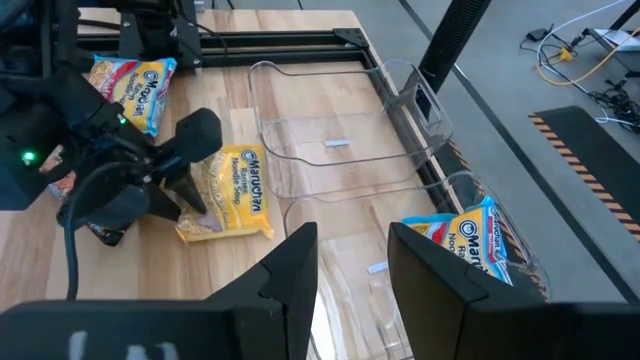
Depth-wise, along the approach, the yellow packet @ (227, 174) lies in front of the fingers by 30.2 centimetres.
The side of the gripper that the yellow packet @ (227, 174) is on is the left.
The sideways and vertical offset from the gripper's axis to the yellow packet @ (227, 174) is 14.5 centimetres to the left and 8.5 centimetres down.
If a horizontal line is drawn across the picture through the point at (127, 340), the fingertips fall above it.
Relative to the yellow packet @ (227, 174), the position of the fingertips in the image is lower.
